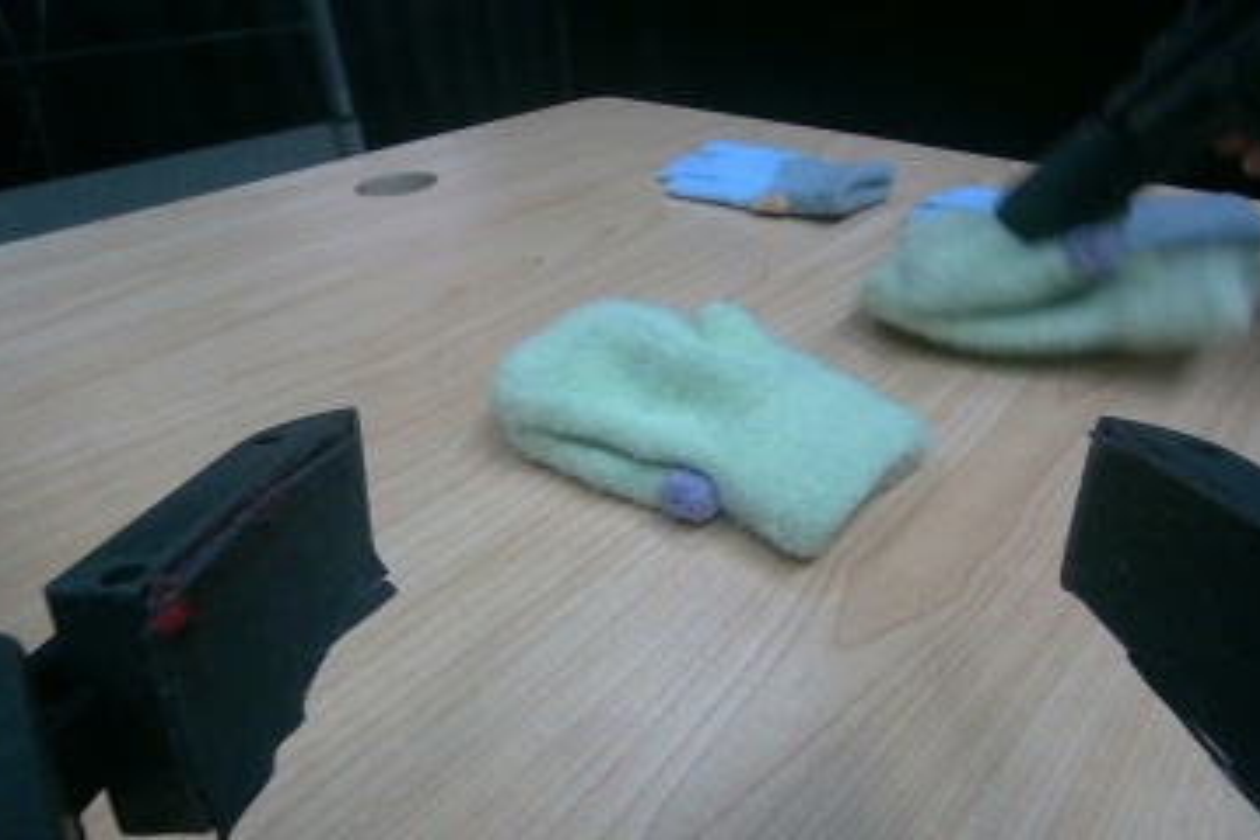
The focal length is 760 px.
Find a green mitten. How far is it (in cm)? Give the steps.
Position in the image: (649, 397)
Opposite edges: (523, 345), (895, 481)
Span in pixels = √((895 − 523)² + (481 − 345)²) = 396 px
True span ≈ 11.0 cm
Depth = focal length × true span ÷ span in pixels = 760 × 11.0 ÷ 396 = 21.1 cm
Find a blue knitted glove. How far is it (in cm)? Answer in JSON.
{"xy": [775, 183], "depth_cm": 39.3}
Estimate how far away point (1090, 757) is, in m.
0.138
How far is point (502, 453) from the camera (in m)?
0.225
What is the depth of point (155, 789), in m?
0.064
